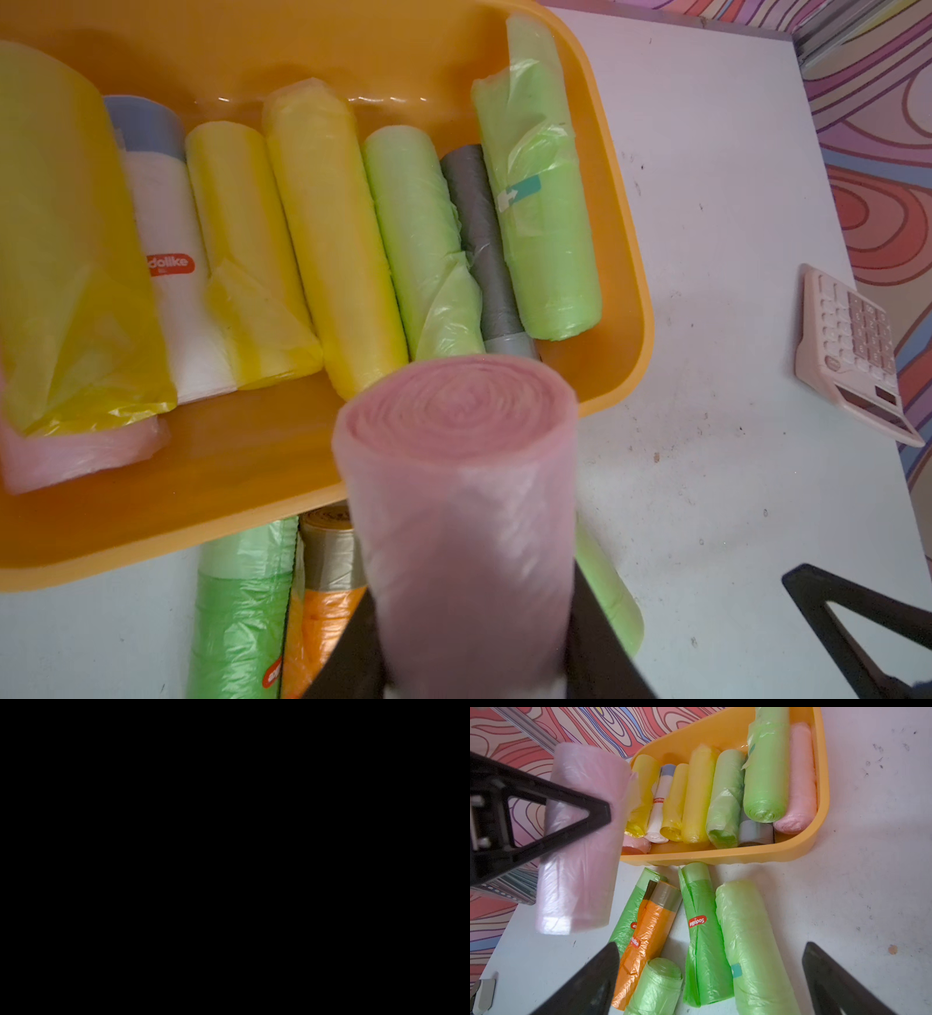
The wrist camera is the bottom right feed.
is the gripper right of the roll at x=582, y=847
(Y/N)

Y.

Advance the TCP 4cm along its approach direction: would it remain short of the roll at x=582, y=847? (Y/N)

Y.

